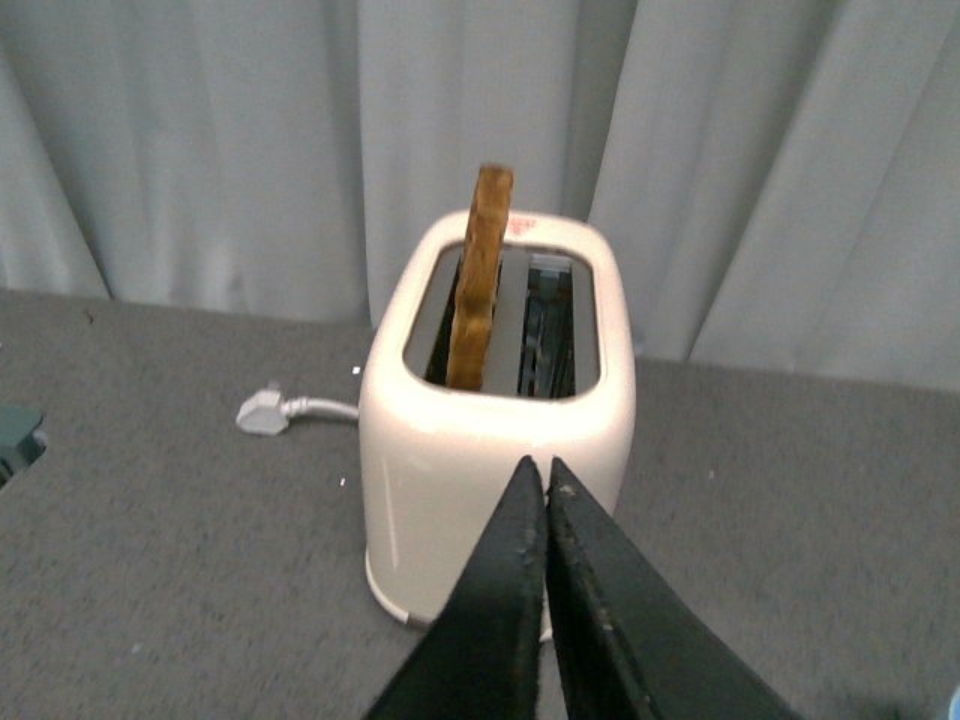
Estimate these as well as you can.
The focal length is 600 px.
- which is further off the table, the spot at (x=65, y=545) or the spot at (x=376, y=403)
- The spot at (x=376, y=403).
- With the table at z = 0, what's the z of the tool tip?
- Approximately 251mm.
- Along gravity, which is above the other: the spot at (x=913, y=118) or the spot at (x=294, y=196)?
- The spot at (x=913, y=118).
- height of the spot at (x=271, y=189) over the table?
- Approximately 133mm.
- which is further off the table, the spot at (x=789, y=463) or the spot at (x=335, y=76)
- The spot at (x=335, y=76).
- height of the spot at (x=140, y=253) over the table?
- Approximately 52mm.
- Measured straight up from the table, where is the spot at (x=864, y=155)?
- Approximately 208mm.
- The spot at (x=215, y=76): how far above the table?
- Approximately 224mm.
